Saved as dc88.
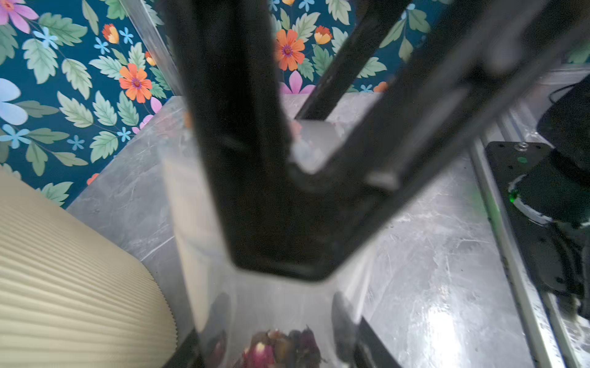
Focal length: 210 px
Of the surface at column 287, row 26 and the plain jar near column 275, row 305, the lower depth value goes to the plain jar near column 275, row 305.
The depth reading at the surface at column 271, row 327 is 5.6cm.
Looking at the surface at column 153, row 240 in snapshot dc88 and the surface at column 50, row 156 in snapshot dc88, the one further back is the surface at column 50, row 156 in snapshot dc88.
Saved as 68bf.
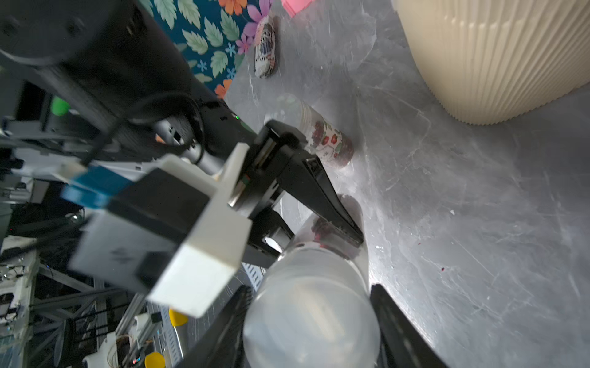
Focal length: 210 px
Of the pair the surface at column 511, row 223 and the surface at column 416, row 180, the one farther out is the surface at column 416, row 180.
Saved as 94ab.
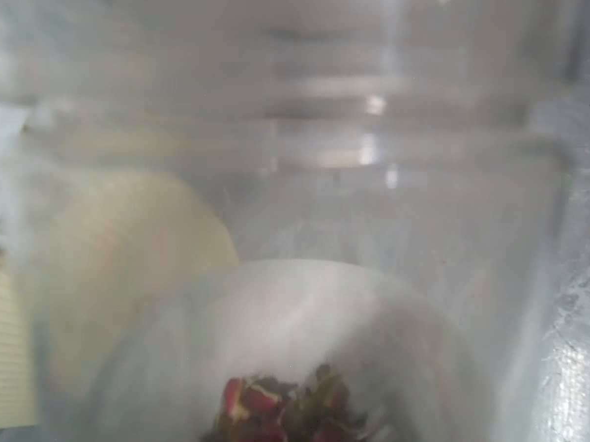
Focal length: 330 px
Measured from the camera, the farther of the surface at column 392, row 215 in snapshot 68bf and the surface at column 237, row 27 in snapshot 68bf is the surface at column 237, row 27 in snapshot 68bf.
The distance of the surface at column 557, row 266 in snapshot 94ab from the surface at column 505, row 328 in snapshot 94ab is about 7.1cm.
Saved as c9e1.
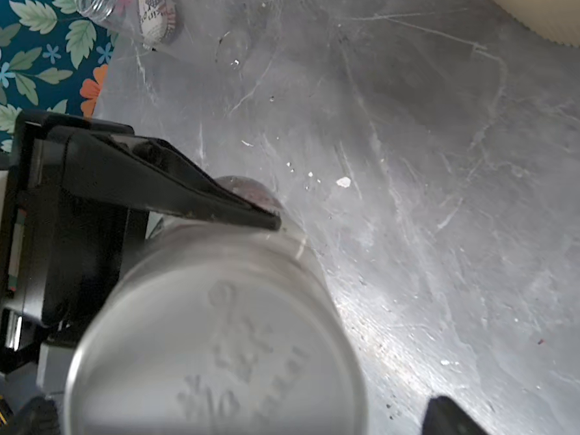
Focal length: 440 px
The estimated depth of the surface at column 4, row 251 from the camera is 15.8cm.
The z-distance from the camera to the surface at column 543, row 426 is 30.1cm.
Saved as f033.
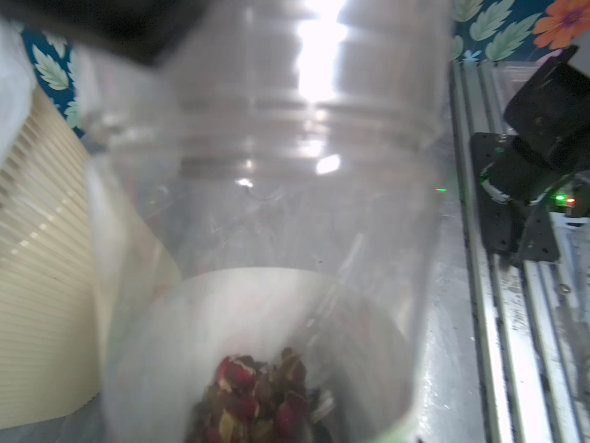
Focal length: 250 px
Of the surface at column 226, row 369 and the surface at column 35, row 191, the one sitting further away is the surface at column 226, row 369.
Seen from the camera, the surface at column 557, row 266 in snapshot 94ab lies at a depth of 27.3cm.
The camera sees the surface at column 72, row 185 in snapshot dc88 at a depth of 44.8cm.
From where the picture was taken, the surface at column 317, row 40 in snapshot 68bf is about 47.9cm away.
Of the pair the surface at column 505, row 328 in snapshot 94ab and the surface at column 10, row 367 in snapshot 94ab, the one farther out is the surface at column 505, row 328 in snapshot 94ab.
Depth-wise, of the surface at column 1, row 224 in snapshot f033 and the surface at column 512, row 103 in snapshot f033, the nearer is the surface at column 1, row 224 in snapshot f033.
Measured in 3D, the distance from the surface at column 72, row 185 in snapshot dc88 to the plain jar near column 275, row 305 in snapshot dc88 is 60.5cm.
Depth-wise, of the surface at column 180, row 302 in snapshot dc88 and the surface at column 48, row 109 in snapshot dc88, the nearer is the surface at column 180, row 302 in snapshot dc88.
